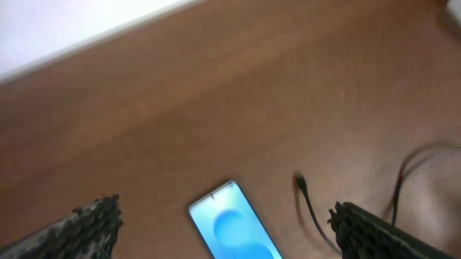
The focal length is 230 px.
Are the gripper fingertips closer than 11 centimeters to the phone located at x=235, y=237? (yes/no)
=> no
